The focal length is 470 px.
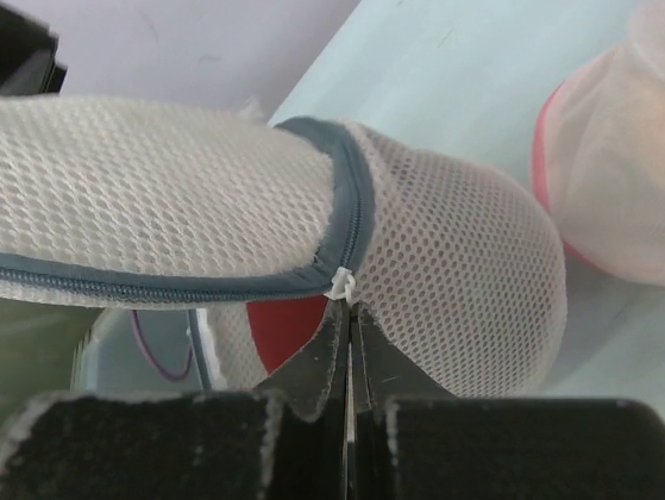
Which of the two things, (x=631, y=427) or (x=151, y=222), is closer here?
(x=631, y=427)

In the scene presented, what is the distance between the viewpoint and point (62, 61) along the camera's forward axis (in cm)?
69.0

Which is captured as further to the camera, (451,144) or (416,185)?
(451,144)

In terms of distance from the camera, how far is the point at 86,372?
934 millimetres

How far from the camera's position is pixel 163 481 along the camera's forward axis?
31mm

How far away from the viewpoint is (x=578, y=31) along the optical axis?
1.288 ft

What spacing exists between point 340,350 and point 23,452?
7.1 centimetres

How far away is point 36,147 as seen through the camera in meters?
0.127

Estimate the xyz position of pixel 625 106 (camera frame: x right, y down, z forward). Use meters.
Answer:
(0.177, -0.087, 0.272)

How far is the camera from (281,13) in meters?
0.736

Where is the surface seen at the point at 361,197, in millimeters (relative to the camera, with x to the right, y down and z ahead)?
(10, -17, 154)

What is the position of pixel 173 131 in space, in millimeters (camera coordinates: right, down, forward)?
(-51, -38, 153)

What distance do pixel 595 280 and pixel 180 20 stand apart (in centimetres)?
67.2

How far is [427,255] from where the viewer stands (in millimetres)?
161

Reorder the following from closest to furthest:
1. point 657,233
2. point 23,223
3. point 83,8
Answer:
point 23,223 → point 657,233 → point 83,8

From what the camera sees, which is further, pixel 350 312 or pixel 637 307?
pixel 637 307

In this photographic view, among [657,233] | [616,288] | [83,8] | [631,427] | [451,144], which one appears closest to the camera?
[631,427]

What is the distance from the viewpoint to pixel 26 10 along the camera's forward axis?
0.642 m

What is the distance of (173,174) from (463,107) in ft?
1.265

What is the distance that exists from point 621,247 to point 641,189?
3.6cm

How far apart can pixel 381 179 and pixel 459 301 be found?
0.053 m

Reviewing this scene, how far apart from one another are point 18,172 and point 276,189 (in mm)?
69

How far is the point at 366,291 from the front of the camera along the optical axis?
0.151m
